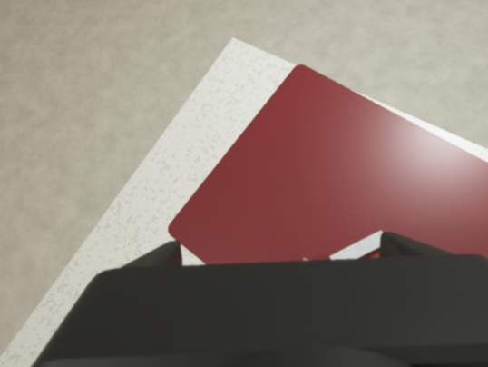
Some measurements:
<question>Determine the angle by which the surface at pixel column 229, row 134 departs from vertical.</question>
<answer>90°</answer>
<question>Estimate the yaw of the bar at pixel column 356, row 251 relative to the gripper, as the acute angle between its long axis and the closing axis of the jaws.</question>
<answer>23°</answer>
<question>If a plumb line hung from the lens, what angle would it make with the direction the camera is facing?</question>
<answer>22°</answer>
